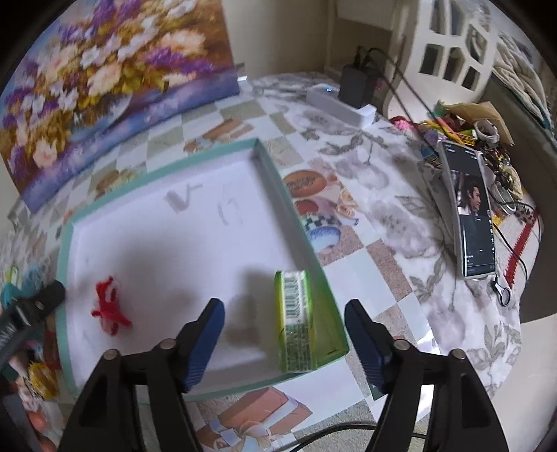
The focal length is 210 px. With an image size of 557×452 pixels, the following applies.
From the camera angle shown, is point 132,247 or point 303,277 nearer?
point 303,277

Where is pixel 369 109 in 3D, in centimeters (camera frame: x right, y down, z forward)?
(13.5, -20.8, 26.1)

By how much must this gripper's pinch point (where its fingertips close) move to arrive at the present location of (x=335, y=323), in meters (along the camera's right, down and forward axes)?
(0.037, 0.020, 0.015)

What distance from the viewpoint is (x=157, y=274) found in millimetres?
180

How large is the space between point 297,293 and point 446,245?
189 millimetres

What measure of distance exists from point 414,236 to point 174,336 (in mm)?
252

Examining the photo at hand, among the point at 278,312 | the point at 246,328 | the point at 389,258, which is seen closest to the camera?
the point at 278,312

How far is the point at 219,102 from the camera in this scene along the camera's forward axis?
318 millimetres

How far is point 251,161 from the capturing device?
0.238 metres

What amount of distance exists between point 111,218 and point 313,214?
25.1 cm

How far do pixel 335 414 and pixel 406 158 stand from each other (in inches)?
12.43

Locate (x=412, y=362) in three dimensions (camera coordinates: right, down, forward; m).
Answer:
(0.049, 0.044, 0.060)

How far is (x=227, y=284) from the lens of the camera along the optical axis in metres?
0.177

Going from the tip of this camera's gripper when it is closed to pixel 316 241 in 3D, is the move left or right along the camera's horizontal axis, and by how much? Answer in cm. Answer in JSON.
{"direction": "right", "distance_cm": 3.1}

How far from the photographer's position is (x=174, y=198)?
0.219 meters

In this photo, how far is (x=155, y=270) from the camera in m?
0.182

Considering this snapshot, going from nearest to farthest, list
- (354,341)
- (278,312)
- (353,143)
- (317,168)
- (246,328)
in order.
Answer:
(354,341)
(278,312)
(246,328)
(317,168)
(353,143)

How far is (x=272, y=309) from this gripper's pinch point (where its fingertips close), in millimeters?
43

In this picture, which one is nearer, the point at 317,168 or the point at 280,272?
the point at 280,272

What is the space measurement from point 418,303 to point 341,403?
113 millimetres

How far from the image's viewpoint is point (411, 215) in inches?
8.17

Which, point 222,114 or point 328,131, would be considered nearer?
point 328,131

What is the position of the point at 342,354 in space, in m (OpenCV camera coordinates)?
(0.040, 0.074, 0.126)

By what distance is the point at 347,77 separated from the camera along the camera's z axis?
220 millimetres

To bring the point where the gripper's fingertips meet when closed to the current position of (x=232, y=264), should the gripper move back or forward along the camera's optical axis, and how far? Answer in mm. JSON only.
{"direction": "forward", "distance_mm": 56}

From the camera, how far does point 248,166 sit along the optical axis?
236 millimetres

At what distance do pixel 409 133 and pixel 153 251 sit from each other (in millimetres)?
410
